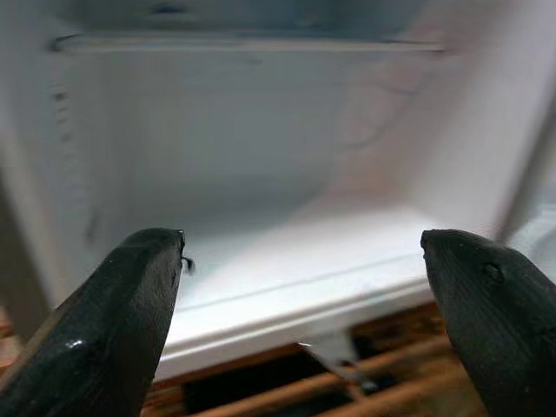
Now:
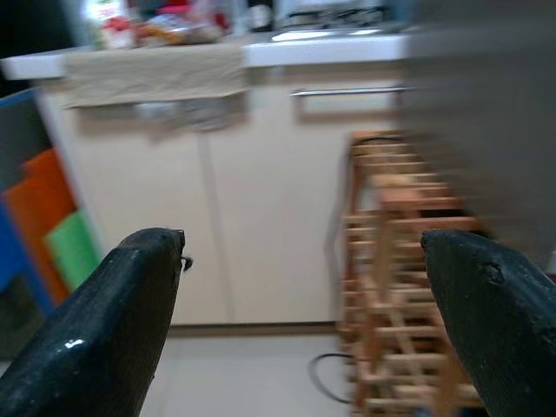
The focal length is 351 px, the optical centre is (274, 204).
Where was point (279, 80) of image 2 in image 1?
out of view
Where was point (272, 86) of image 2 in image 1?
out of view
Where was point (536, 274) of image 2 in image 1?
on the gripper
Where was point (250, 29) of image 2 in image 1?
out of view
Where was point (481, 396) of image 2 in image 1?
on the gripper
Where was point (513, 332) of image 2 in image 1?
on the gripper
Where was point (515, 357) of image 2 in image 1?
on the gripper
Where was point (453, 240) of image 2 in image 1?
on the gripper
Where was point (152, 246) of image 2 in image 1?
on the gripper
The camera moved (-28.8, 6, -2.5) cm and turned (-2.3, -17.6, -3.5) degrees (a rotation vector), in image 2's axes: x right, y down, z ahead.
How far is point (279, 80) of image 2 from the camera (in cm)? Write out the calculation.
Match in image 1: out of view, so can't triangulate
Estimated depth ≈ 63.7 cm
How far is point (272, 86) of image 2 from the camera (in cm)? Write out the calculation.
Match in image 1: out of view, so can't triangulate
Estimated depth ≈ 64.3 cm
